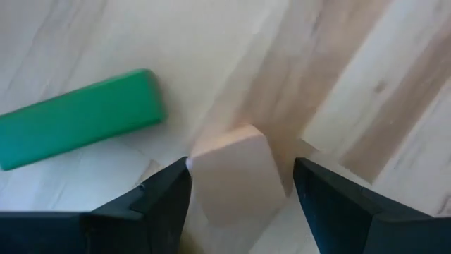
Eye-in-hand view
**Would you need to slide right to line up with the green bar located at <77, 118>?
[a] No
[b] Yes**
[a]

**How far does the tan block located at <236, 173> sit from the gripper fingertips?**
0.7 inches

